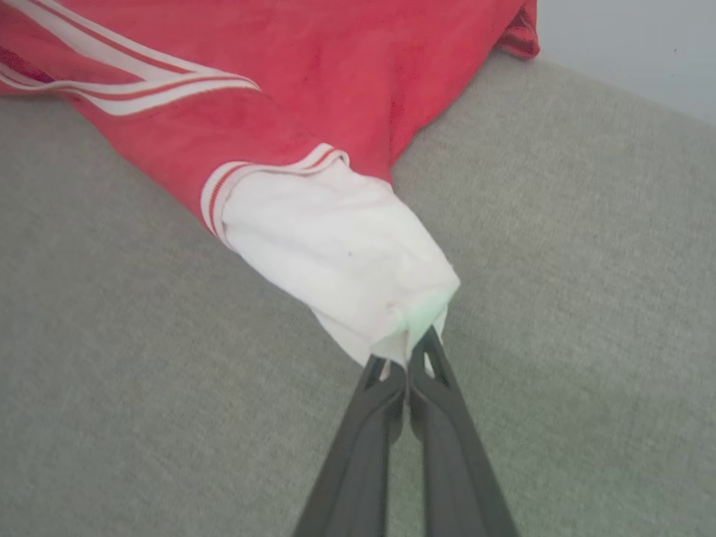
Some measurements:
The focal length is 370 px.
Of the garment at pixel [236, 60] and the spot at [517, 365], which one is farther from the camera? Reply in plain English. Comparing how far the spot at [517, 365] and the garment at pixel [236, 60] are from the camera, the farther is the garment at pixel [236, 60].
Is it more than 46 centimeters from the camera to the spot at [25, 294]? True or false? false
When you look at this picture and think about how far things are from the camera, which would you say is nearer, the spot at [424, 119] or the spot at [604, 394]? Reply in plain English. Between the spot at [604, 394] and the spot at [424, 119], the nearer to the camera turns out to be the spot at [604, 394].
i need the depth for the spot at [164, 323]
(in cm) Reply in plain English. The scene depth at the spot at [164, 323] is 19.8 centimeters.
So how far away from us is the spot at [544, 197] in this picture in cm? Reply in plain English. In camera coordinates, the spot at [544, 197] has a depth of 20.2 centimeters.
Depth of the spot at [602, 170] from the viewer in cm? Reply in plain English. The spot at [602, 170] appears at a camera distance of 20.9 centimeters.
